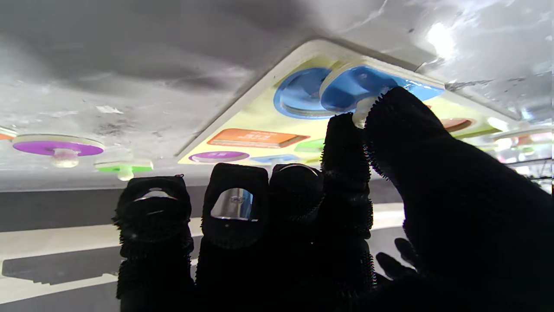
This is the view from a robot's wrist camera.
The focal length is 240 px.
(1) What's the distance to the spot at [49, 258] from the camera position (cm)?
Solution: 36.3
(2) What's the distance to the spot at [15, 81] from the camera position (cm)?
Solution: 7.3
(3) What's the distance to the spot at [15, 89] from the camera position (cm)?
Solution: 7.8
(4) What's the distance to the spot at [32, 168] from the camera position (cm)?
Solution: 20.2
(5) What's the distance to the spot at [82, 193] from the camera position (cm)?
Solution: 40.0
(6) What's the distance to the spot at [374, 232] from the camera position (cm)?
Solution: 95.2
